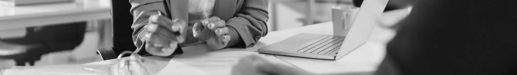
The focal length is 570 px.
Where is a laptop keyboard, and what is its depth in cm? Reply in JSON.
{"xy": [321, 45], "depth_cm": 208.5}
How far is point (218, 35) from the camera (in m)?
2.023
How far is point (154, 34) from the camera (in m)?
1.587
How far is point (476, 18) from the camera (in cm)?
113.5
